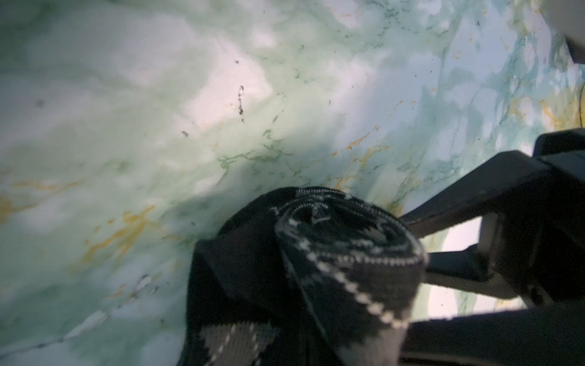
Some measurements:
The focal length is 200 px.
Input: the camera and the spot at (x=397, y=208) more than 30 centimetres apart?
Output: Nope.
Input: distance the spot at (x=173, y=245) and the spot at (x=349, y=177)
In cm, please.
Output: Approx. 8.6 centimetres.
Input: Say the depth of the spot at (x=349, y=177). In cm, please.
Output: Approx. 11.3 centimetres.
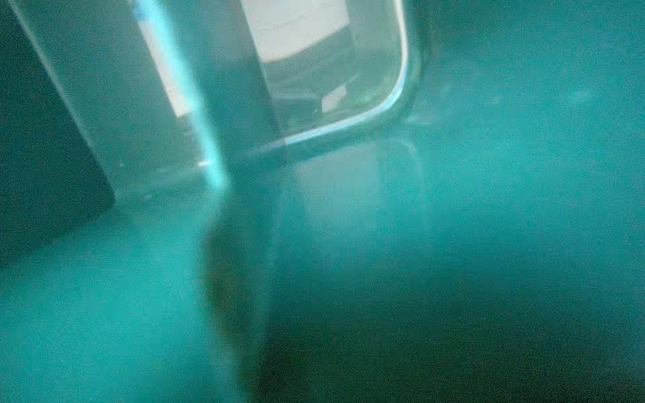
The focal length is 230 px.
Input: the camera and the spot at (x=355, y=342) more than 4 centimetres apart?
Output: Yep.
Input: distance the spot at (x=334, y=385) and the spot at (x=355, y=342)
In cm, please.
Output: Approx. 2.5 centimetres.
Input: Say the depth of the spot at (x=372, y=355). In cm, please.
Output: Approx. 7.8 centimetres.
